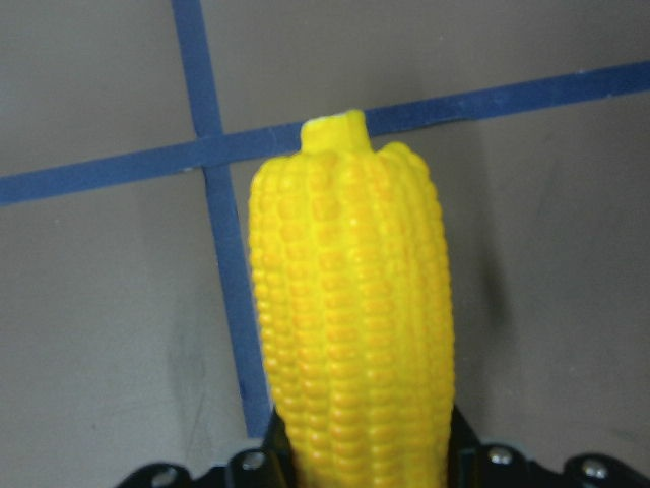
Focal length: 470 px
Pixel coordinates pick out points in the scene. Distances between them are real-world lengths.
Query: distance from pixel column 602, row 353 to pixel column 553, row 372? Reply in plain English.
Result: It's about 1.9 centimeters.
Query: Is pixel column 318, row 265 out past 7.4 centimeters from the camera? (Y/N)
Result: Y
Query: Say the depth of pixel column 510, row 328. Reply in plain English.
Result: It's roughly 16.7 centimeters from the lens.
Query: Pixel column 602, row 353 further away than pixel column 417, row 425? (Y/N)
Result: Y
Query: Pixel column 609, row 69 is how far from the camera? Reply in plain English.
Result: Depth: 15.9 centimeters.
